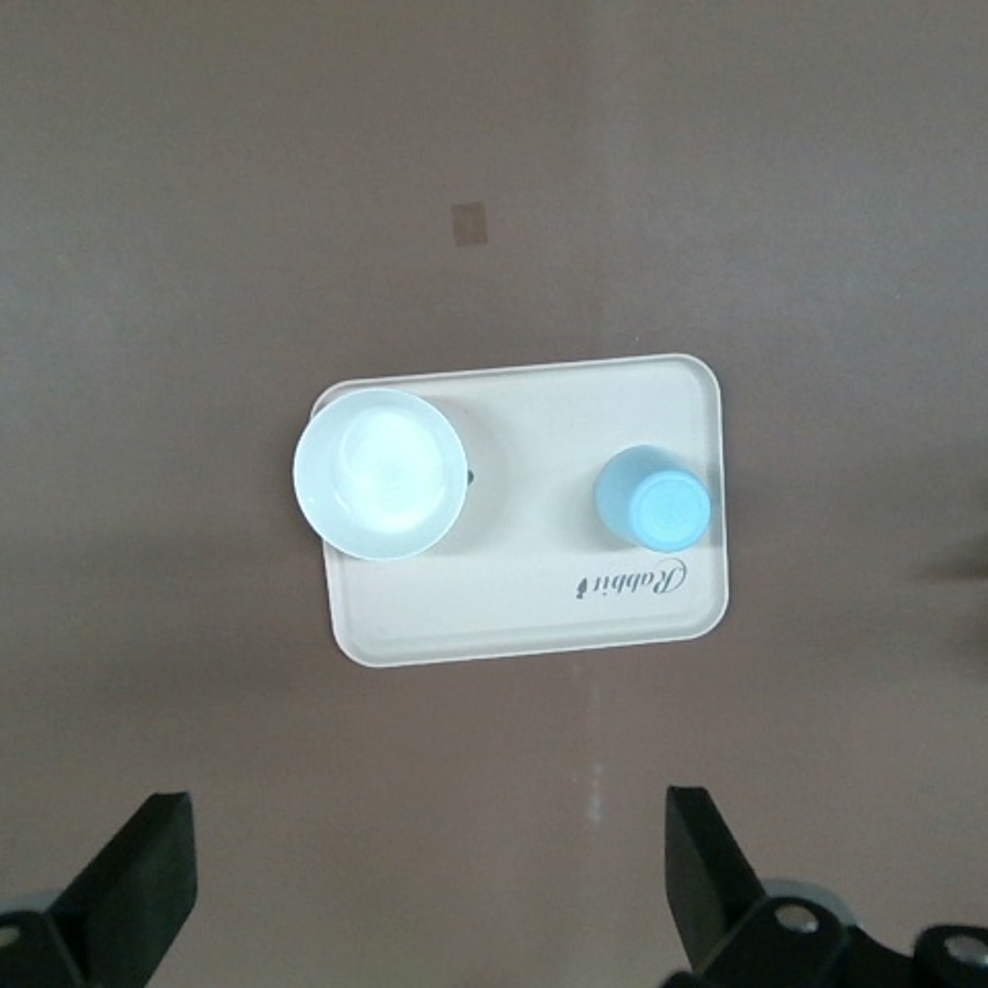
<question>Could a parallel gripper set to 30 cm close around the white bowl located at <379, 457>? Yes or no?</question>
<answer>Yes</answer>
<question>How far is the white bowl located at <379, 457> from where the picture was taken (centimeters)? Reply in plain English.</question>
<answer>Around 58.1 cm.</answer>
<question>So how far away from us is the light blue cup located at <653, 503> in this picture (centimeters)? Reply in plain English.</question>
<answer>The light blue cup located at <653, 503> sits about 52.4 cm away.</answer>
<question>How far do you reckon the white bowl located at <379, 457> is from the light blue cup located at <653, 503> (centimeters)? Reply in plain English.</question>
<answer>Roughly 19.8 cm.</answer>
